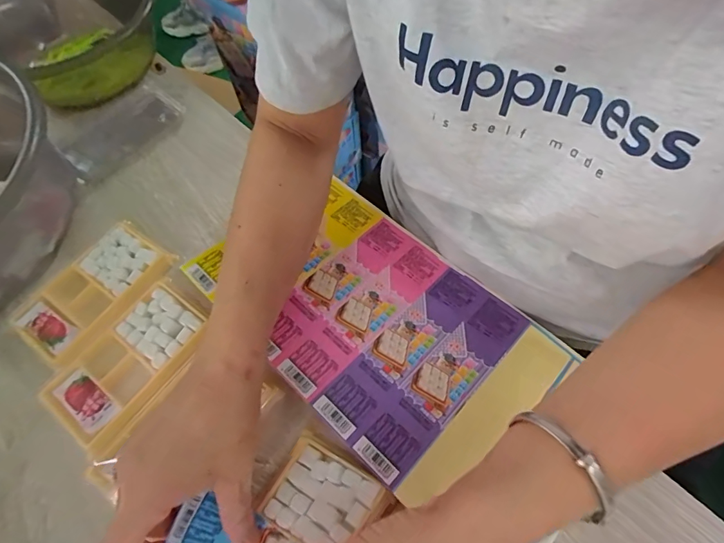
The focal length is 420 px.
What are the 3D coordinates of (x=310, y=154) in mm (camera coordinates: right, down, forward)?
(-42, -95, 336)

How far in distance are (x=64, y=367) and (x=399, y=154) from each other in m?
0.320

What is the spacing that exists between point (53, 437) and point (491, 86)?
0.394m

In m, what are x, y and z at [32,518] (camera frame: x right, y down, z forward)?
(-0.242, 0.182, 0.300)

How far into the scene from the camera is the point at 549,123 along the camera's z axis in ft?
0.706

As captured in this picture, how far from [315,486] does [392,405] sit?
0.247ft

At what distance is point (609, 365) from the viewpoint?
235 mm

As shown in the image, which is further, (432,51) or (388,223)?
(388,223)

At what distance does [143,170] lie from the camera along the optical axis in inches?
17.75

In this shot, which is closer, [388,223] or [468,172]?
[468,172]

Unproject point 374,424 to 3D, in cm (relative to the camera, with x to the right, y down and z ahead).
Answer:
(0.9, 10.8, 29.5)

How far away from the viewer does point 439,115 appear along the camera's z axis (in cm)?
23.1

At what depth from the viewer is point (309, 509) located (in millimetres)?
275

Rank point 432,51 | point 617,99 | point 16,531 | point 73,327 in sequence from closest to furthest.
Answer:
point 617,99 < point 432,51 < point 16,531 < point 73,327

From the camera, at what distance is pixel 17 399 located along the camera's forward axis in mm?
337

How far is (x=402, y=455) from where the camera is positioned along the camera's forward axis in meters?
0.286

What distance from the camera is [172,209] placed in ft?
1.379

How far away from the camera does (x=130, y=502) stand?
8.68 inches

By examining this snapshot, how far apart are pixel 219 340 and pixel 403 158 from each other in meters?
0.182

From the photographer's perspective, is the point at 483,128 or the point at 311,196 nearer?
the point at 483,128

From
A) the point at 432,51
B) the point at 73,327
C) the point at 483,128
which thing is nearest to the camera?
the point at 432,51

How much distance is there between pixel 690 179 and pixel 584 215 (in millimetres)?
49

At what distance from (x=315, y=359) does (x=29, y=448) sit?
0.234m
